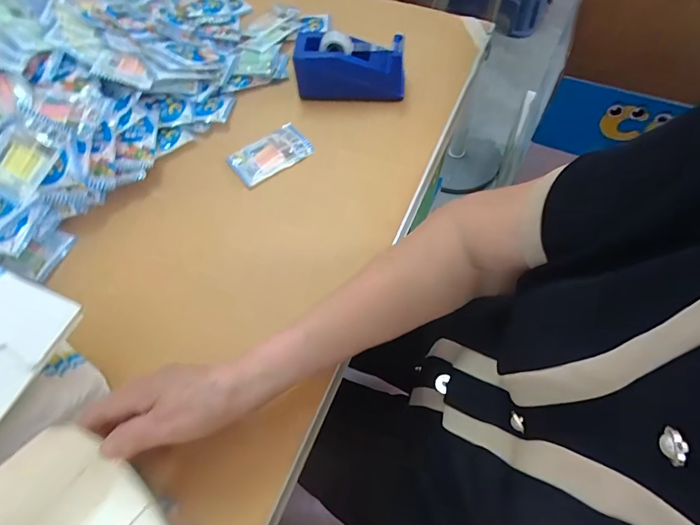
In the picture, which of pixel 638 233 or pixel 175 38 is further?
pixel 175 38

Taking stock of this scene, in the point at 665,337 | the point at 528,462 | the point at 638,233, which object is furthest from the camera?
the point at 528,462

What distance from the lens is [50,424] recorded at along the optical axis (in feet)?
1.149

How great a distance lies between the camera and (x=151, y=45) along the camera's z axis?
0.561 meters

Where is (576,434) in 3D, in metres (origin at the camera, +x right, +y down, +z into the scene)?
(0.137, 0.104, 0.243)

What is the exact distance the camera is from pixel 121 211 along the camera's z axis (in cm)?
50.3

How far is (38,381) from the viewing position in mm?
355

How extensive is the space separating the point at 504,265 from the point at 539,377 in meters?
0.103

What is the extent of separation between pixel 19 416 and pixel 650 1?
852 mm

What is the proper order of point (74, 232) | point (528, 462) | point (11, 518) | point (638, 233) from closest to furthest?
point (638, 233) → point (528, 462) → point (11, 518) → point (74, 232)

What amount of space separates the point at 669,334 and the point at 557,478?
11.4 cm

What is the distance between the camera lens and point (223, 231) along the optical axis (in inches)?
18.97

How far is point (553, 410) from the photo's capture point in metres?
0.264

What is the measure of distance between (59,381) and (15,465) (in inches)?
2.75

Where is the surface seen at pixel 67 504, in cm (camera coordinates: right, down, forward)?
(-24.4, 20.9, 34.7)

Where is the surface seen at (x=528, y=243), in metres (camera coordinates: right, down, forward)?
(0.137, -0.015, 0.309)

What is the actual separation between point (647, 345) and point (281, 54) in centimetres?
61.3

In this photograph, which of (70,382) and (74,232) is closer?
(70,382)

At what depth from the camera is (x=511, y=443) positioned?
0.309m

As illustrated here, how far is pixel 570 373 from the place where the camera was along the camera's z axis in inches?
9.50

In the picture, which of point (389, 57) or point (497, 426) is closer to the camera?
point (497, 426)

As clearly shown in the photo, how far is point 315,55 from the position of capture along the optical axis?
525mm

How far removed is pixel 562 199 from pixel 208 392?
290 millimetres
